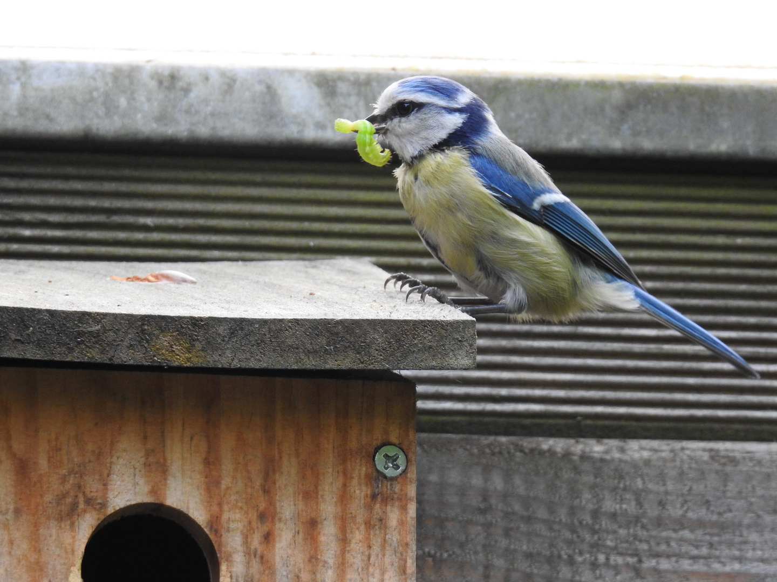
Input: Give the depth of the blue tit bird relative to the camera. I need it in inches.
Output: 11.3
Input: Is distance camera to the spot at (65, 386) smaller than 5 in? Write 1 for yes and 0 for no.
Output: 0
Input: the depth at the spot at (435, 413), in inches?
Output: 11.7
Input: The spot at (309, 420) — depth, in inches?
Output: 9.1
